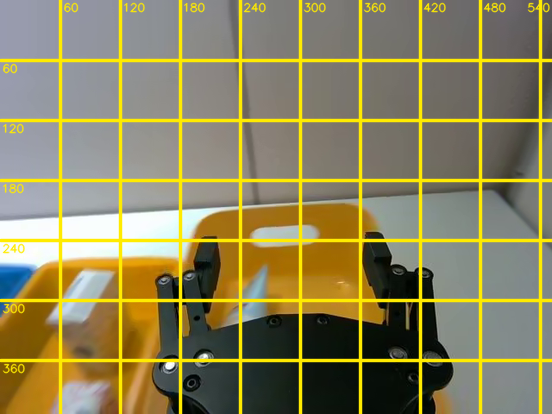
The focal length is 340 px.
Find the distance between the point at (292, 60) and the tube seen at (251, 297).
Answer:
Roughly 300 millimeters.
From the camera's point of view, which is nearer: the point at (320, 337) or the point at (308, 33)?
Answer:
Should be the point at (320, 337).
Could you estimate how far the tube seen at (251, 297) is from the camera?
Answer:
Somewhere near 368 millimeters.
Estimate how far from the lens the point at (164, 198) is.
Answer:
Roughly 580 millimeters from the viewpoint.
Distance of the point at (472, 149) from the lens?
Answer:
About 530 millimeters from the camera.
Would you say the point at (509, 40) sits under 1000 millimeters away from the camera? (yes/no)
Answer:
yes
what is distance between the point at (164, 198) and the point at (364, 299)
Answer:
About 368 millimeters.
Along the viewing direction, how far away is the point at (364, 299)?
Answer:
Estimated at 404 millimeters.
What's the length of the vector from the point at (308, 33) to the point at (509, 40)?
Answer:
They're about 250 millimeters apart.
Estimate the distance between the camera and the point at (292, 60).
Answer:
Estimated at 434 millimeters.
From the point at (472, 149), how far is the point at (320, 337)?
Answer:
Approximately 527 millimeters.
